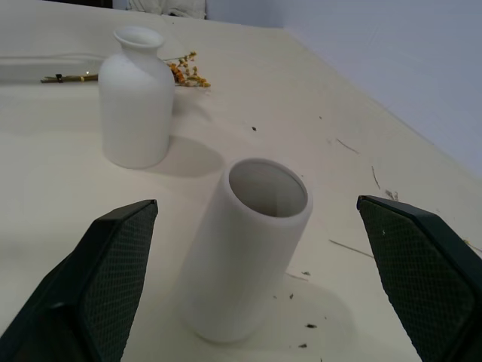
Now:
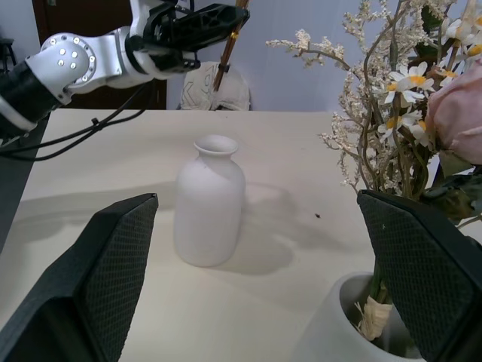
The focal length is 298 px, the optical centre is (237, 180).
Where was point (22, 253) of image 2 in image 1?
out of view
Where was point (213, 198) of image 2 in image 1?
[139, 96]
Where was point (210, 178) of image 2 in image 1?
[135, 74]
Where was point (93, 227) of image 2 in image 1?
on the gripper
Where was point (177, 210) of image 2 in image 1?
[103, 109]
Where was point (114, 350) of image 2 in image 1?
on the gripper
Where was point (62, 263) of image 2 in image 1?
on the gripper
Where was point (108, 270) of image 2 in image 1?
on the gripper
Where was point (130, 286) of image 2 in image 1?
on the gripper
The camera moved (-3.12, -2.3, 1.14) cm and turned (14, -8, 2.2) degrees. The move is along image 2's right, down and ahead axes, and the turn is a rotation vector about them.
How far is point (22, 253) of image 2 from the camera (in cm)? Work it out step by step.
Match in image 1: out of view, so can't triangulate
Depth by eye ≈ 32.3 cm
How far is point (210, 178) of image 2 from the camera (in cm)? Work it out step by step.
Match in image 1: (135, 74)
Lens distortion: small
Corrected for the turn = (135, 74) rotated by (-14, 8, -2.2) degrees = (181, 156)
Disparity in x = 181 - 210 = -29 px
Pixels from centre = 181 - 237 = -56 px
Depth = (focal length · move right - pixels from centre · move ahead) / disparity = (298 · (-3.12) - (-56) · 1.14) / (-29) = (-929.76 - (-63.84)) / (-29) = -865.92 / (-29) = 29.9 cm
